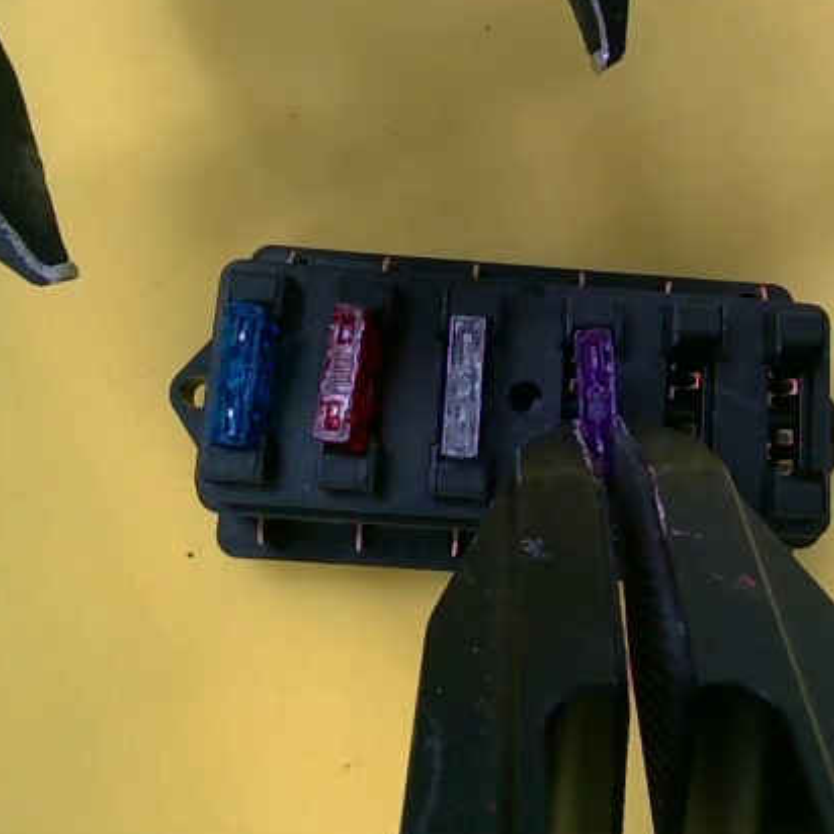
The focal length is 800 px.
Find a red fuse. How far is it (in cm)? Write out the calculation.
Location: (351, 389)
Endpoints: (341, 446), (362, 308)
Span in pixels = sqrt((362 - 341)^2 + (446 - 308)^2) = 140 px
Actual span ≈ 2.0 cm
Depth = focal length * actual span / span in pixels = 800 * 2.0 / 140 = 11.4 cm
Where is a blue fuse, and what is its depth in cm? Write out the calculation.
Location: (241, 393)
Endpoints: (236, 445), (251, 304)
Span in pixels = sqrt((251 - 236)^2 + (445 - 304)^2) = 142 px
Actual span ≈ 2.0 cm
Depth = focal length * actual span / span in pixels = 800 * 2.0 / 142 = 11.3 cm
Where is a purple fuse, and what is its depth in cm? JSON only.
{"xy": [594, 343], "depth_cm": 11.4}
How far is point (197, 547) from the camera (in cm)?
13.2
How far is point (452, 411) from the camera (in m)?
0.113
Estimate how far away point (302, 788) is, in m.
0.125
